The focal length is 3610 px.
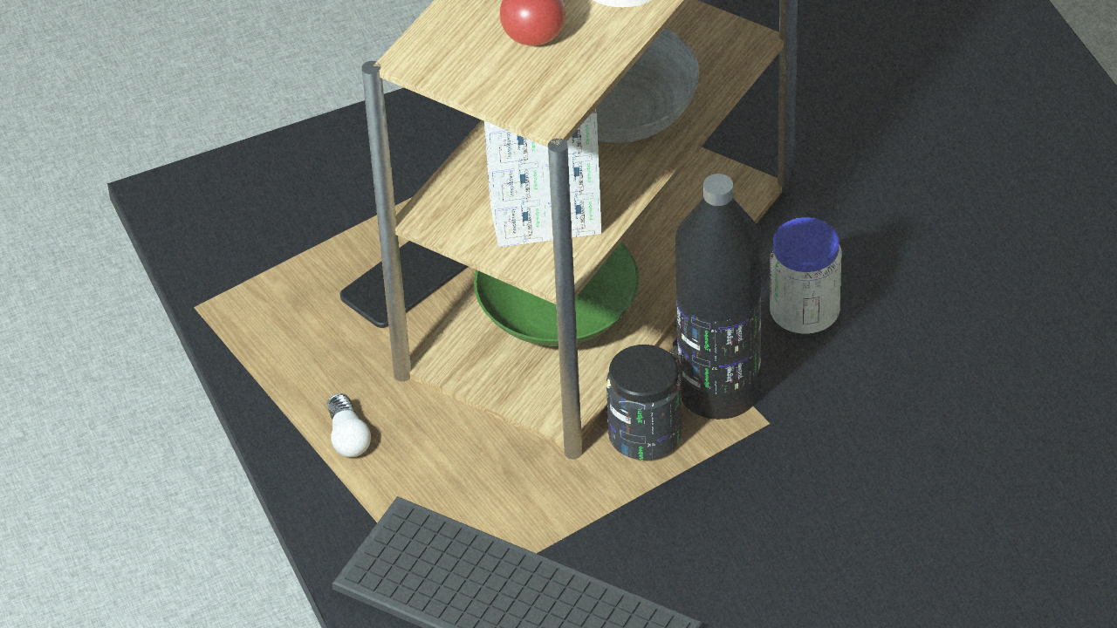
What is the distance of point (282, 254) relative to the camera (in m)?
4.013

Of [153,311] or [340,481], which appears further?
[153,311]

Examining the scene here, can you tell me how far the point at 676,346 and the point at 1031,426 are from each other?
1.281 ft

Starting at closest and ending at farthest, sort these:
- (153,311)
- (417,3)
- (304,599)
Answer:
(304,599), (153,311), (417,3)

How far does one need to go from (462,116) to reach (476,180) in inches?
16.15

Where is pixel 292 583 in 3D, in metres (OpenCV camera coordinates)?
(-0.342, 0.346, 4.635)

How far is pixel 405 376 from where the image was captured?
12.706 feet

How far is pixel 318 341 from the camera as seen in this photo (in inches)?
154.41

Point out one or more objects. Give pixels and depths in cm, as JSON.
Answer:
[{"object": "keyboard", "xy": [483, 581], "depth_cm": 366.8}, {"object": "jar", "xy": [644, 402], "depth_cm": 372.1}]

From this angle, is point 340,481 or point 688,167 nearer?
point 340,481

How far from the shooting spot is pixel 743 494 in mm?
3755

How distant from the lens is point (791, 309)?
387.4cm

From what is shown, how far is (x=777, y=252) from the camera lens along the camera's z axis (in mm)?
3835

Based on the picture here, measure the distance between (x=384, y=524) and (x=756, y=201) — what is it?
2.000 feet

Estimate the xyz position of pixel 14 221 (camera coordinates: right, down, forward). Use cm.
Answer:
(-76.9, -13.1, 509.3)

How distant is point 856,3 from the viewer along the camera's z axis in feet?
13.962

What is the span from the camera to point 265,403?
3865 mm

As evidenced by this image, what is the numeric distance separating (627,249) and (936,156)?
40.3cm
